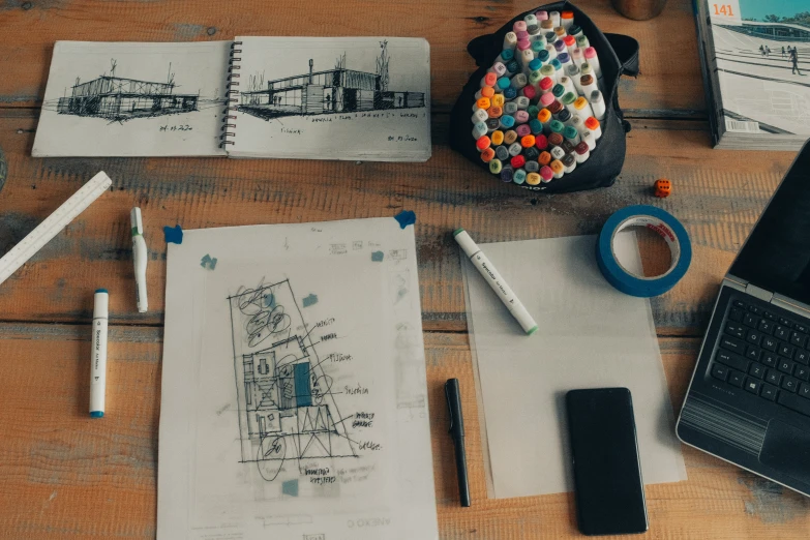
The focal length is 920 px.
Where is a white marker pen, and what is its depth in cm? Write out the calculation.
Position in the image: (98, 354)
Edges: (96, 417), (100, 289)
Size in the image = sqrt((100 - 96)**2 + (417 - 289)**2) = 128 px
Physical size ~ 14.3 cm
Depth = focal length * physical size / size in the image = 920 * 14.3 / 128 = 102.8 cm
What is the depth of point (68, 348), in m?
1.033
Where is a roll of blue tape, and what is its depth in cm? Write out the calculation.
Position in the image: (665, 233)
Edges: (596, 259), (690, 243)
Size in the image = sqrt((690 - 596)**2 + (259 - 243)**2) = 95 px
Physical size ~ 10.7 cm
Depth = focal length * physical size / size in the image = 920 * 10.7 / 95 = 103.6 cm
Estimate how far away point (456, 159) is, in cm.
109.4
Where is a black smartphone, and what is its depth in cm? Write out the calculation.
Position in the image: (605, 462)
Edges: (596, 389), (616, 534)
Size in the image = sqrt((616 - 596)**2 + (534 - 389)**2) = 146 px
Physical size ~ 15.6 cm
Depth = focal length * physical size / size in the image = 920 * 15.6 / 146 = 98.3 cm
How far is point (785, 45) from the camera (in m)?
1.098
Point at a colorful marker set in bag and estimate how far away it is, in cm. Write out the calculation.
Position in the image: (539, 101)
Edges: (520, 182), (560, 12)
Size in the image = sqrt((560 - 520)**2 + (182 - 12)**2) = 175 px
Physical size ~ 18.8 cm
Depth = focal length * physical size / size in the image = 920 * 18.8 / 175 = 98.8 cm
